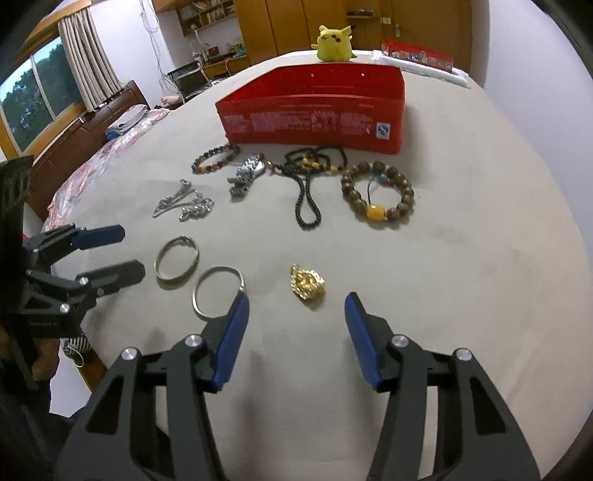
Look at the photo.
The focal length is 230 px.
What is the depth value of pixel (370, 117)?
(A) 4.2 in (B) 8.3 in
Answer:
B
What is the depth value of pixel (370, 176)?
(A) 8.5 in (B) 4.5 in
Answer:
A
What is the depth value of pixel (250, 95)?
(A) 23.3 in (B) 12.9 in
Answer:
B
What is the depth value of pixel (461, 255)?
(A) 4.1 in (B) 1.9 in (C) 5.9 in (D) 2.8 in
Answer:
C
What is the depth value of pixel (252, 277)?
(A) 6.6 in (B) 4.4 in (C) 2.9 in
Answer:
A
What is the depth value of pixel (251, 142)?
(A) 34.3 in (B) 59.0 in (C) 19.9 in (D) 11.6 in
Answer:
D
